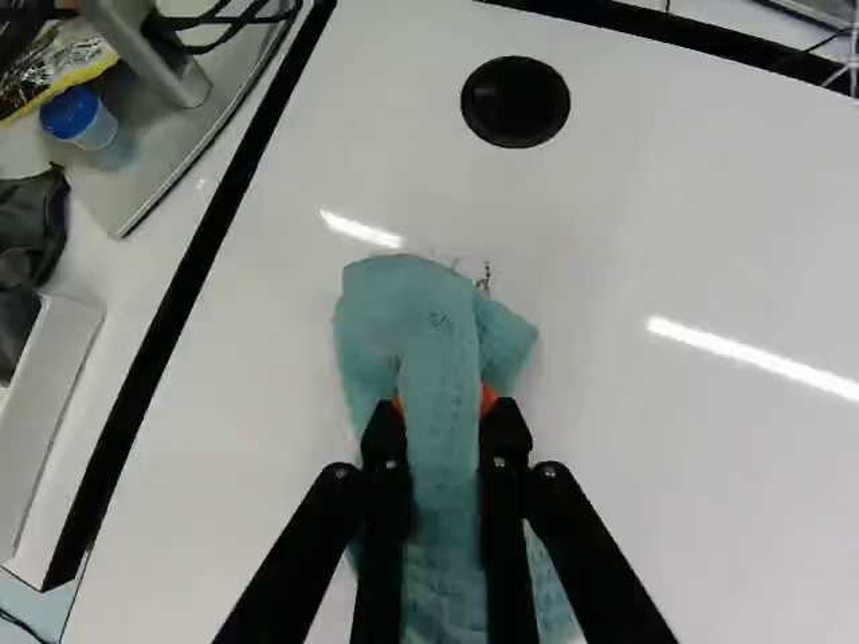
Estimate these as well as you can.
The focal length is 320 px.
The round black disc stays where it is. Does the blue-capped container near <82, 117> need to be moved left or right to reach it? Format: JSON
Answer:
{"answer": "right"}
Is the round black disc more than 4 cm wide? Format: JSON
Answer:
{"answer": true}
